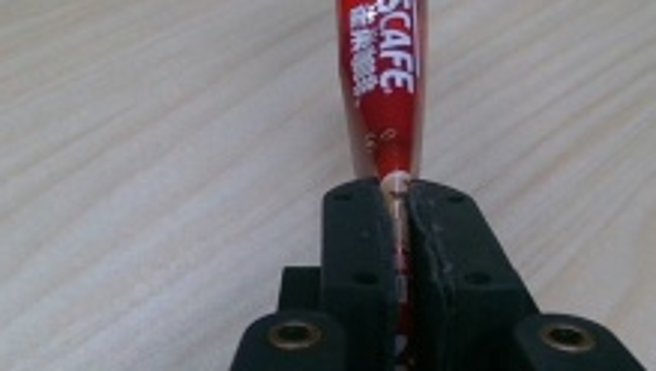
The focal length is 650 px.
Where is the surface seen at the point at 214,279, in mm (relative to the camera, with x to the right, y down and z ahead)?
(-27, 23, 156)

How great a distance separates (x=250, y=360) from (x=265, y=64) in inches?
5.43

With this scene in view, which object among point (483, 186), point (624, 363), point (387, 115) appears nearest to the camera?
point (624, 363)

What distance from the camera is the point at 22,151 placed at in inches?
6.85

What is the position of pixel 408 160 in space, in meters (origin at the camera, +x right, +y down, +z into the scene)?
(0.014, -0.004, 0.116)

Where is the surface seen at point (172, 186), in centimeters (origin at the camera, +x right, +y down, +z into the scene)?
(-4.0, 0.0, 17.0)

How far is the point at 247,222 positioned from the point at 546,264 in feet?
0.25

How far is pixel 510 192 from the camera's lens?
6.83 inches

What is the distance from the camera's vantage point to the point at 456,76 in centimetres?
19.6

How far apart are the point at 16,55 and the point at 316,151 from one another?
0.307 feet

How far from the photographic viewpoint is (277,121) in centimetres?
18.3

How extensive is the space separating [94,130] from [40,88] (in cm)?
2.3

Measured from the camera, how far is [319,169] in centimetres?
17.5

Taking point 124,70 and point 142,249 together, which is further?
point 124,70

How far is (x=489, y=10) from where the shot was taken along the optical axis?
0.697 ft

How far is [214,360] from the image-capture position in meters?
0.14

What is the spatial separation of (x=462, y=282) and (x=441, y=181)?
9.8 centimetres

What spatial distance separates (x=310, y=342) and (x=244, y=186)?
0.10 meters

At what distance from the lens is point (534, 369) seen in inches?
2.63

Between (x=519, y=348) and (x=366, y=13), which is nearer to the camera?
(x=519, y=348)

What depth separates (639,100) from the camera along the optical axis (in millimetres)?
194

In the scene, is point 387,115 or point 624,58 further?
point 624,58

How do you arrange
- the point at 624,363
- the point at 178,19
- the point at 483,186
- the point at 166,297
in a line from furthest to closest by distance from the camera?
the point at 178,19, the point at 483,186, the point at 166,297, the point at 624,363
